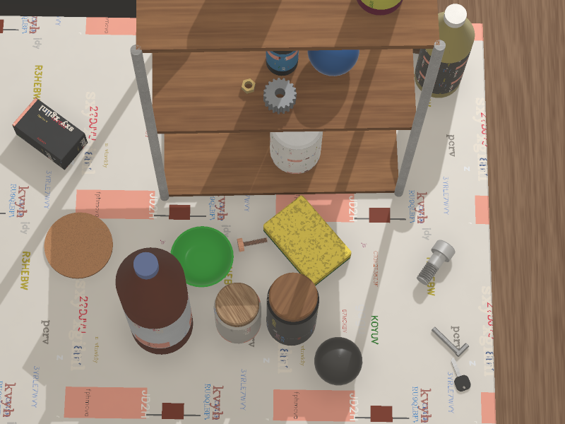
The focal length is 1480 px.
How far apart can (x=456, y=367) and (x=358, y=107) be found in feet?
1.359

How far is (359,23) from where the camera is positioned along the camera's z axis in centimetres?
166.7

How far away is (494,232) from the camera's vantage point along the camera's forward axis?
2.959m

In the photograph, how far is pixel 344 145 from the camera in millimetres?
2167

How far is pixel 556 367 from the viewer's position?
287.7cm

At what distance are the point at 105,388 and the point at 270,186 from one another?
37.3 centimetres

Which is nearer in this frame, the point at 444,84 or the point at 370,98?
the point at 370,98

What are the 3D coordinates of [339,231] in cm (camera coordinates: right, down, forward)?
(8.2, 2.8, 213.6)

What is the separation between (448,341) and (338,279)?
0.178 m

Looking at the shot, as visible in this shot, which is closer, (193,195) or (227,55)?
(227,55)

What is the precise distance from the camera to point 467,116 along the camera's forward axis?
86.36 inches

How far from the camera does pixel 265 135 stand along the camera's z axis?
217.0cm

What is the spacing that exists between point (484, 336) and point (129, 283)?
1.794 feet

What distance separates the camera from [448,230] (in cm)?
213.9

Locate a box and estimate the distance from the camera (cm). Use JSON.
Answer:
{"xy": [50, 133], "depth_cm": 213.2}

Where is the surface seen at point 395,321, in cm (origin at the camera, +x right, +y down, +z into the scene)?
(16.0, 15.4, 209.7)

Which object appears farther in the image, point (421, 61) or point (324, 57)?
point (421, 61)

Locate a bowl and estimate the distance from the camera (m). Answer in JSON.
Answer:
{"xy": [203, 256], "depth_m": 2.118}

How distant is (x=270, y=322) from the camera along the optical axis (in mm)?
2019
